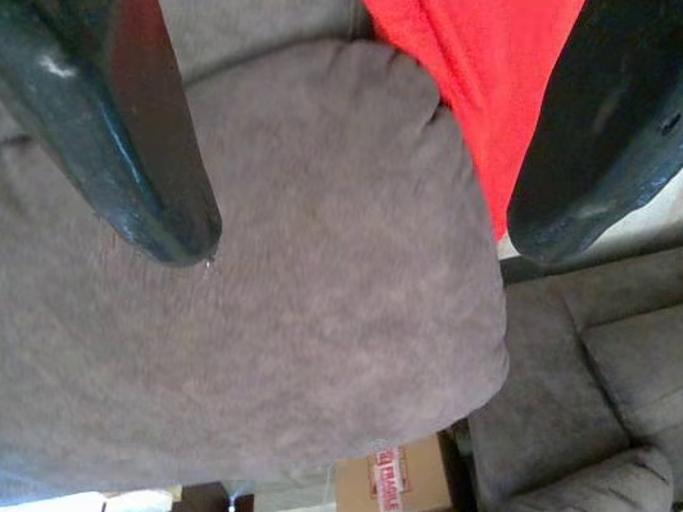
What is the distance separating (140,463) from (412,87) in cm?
28.7

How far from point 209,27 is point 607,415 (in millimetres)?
818

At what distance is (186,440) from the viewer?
30.9 cm

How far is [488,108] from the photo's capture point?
0.982 ft

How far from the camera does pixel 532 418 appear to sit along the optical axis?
0.821m

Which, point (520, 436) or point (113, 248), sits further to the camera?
point (520, 436)

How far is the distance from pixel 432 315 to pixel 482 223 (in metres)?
0.059

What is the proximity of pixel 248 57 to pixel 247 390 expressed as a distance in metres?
0.187

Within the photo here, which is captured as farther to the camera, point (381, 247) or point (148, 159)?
point (381, 247)

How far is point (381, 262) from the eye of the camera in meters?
0.255

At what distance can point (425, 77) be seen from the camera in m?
0.270

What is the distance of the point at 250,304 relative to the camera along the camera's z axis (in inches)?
10.22

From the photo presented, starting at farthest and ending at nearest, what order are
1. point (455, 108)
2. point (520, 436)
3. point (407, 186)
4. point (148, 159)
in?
point (520, 436), point (455, 108), point (407, 186), point (148, 159)

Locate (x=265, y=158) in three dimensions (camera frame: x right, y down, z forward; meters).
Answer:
(-0.037, -0.047, 0.249)

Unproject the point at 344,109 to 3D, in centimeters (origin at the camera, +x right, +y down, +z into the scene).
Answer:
(0.2, -7.1, 25.0)

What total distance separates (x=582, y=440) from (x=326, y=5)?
30.26 inches

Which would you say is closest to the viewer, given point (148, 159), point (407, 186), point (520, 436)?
point (148, 159)

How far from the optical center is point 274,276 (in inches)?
10.02

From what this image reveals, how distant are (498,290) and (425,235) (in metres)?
0.077

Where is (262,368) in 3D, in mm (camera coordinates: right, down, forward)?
(-43, 62, 276)

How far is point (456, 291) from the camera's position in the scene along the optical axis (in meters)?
0.274

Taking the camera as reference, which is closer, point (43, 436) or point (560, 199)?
point (560, 199)

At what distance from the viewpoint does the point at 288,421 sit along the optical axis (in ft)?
0.991
